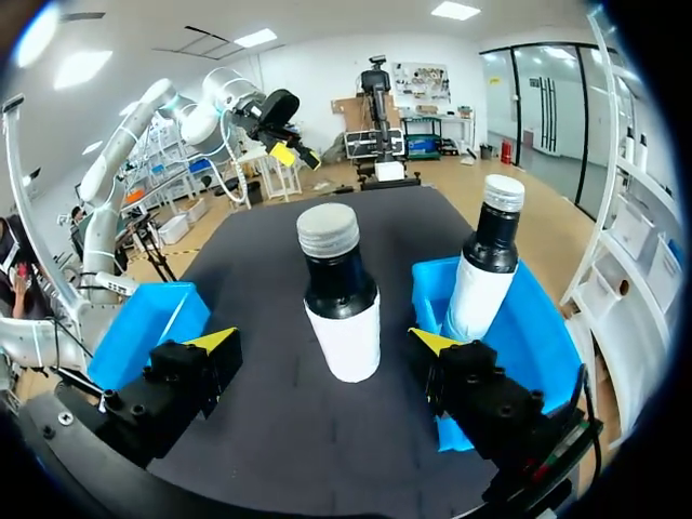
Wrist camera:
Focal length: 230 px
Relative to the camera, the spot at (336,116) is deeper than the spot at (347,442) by three hundred forty-three centimetres.
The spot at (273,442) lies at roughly eighteen centimetres from the camera.
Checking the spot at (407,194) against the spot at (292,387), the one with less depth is the spot at (292,387).
